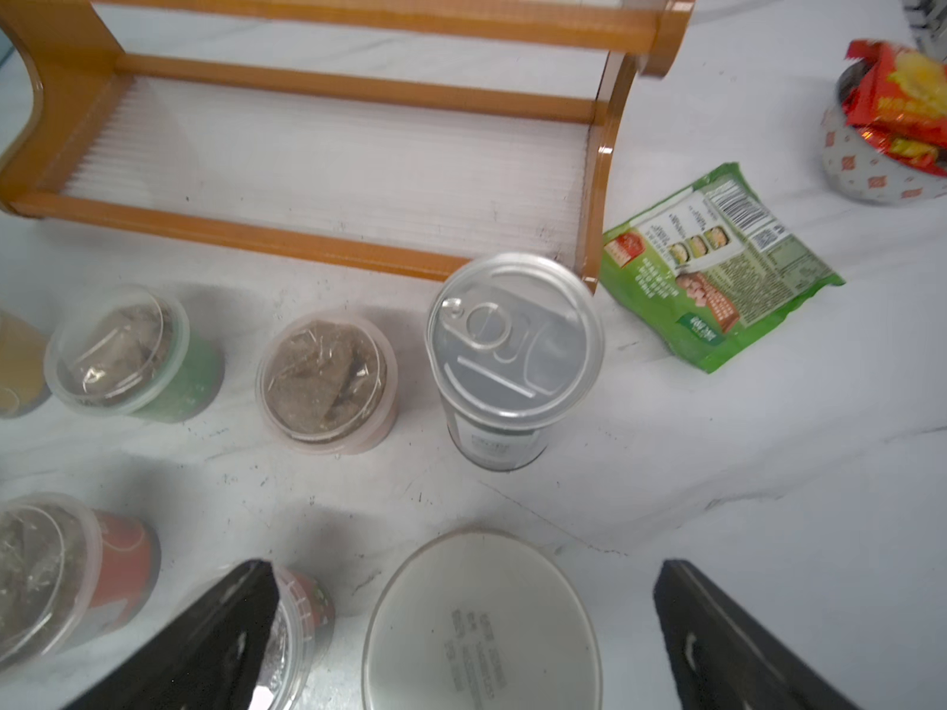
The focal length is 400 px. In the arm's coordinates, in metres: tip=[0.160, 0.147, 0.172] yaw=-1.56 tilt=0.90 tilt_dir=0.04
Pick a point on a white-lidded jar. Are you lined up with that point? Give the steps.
White-lidded jar: pixel (482, 626)
Going straight down, the gripper lands at: (476, 572)
Error right in the image ≈ 0.003 m
Error up in the image ≈ -0.015 m
Image right, in the arm's axes = (cos(yaw), sin(yaw)) = (cos(-1.56), sin(-1.56)) = (0.011, -1.000)
Image up, in the arm's axes = (-sin(yaw), cos(yaw)) = (1.000, 0.011)
Move = error right × image right + error up × image up = 0.003 × (0.011, -1.000) + (-0.015) × (1.000, 0.011) = (-0.015, -0.003) m
New position = tip + move = (0.160, 0.147) + (-0.015, -0.003) = (0.145, 0.144) m
Length of the move = √((-0.015)² + (-0.003)²) = 0.015 m
Lined up (within 0.02 m)? 0.015 < 0.02, so yes
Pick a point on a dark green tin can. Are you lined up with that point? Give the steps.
Dark green tin can: pixel (514, 344)
Going straight down, the gripper lands at: (476, 572)
Error right in the image ≈ 0.016 m
Error up in the image ≈ 0.079 m
Image right, in the arm's axes = (cos(yaw), sin(yaw)) = (cos(-1.56), sin(-1.56)) = (0.011, -1.000)
Image up, in the arm's axes = (-sin(yaw), cos(yaw)) = (1.000, 0.011)
Move = error right × image right + error up × image up = 0.016 × (0.011, -1.000) + 0.079 × (1.000, 0.011) = (0.079, -0.015) m
New position = tip + move = (0.160, 0.147) + (0.079, -0.015) = (0.239, 0.132) m
Length of the move = √(0.079² + (-0.015)²) = 0.080 m
Lined up (within 0.02 m)? 0.080 ≥ 0.02, so no
